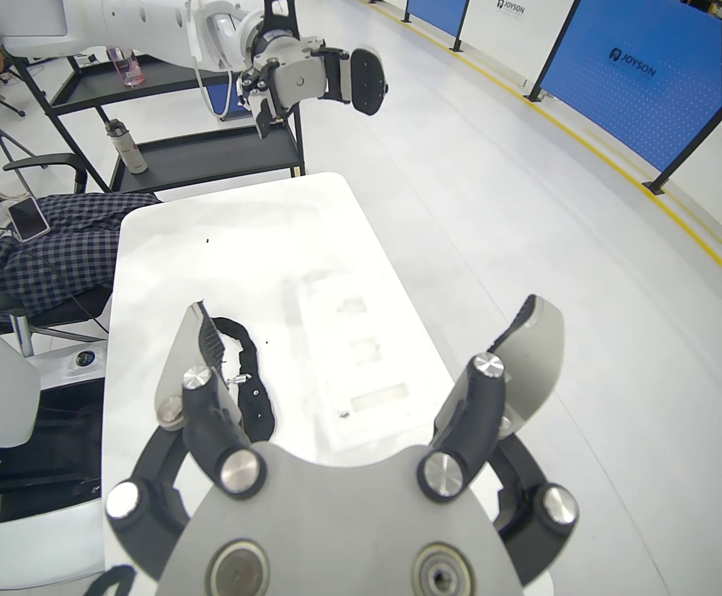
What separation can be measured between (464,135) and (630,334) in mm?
1725

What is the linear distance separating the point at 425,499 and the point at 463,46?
4459 mm

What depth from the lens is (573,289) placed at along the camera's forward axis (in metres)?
1.340

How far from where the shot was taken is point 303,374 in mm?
488

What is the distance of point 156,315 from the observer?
52.7 centimetres

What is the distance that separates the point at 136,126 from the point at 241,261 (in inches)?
94.08

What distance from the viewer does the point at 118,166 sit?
109.9 centimetres

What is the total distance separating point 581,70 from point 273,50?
3046 mm

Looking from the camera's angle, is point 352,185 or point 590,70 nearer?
point 352,185

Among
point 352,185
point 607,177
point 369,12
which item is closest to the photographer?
point 352,185

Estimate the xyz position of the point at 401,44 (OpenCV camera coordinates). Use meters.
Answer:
(0.593, -3.000, 3.160)

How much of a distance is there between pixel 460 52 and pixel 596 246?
9.712 ft

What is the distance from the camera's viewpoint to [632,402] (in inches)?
41.12

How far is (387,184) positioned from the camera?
5.557 ft

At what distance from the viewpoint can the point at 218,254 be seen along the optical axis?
0.612 metres

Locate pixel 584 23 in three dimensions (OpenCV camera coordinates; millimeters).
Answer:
(1840, -2098, 1839)

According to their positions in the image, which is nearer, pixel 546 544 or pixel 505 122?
pixel 546 544

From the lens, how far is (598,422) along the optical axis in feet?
3.291

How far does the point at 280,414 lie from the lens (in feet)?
1.477

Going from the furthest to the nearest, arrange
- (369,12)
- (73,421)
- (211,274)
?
(369,12) → (73,421) → (211,274)

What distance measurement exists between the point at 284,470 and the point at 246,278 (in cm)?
57.3

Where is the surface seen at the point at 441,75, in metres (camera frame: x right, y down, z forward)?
(0.918, -2.206, 2.688)
